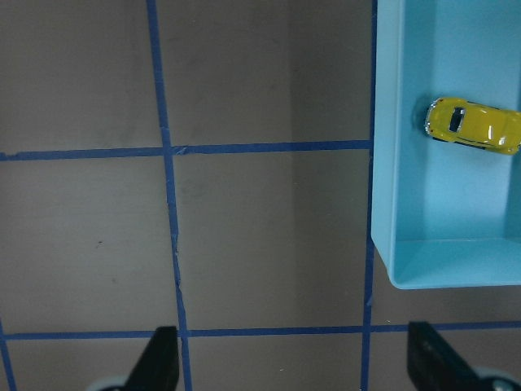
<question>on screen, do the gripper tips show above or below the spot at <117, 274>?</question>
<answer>below</answer>
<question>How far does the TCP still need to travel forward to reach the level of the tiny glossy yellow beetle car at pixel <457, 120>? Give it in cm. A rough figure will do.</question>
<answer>24</answer>
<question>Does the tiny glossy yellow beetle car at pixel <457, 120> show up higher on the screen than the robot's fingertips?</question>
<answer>yes</answer>
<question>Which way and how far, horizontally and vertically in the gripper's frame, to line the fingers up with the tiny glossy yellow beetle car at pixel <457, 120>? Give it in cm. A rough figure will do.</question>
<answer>right: 19, then up: 11</answer>
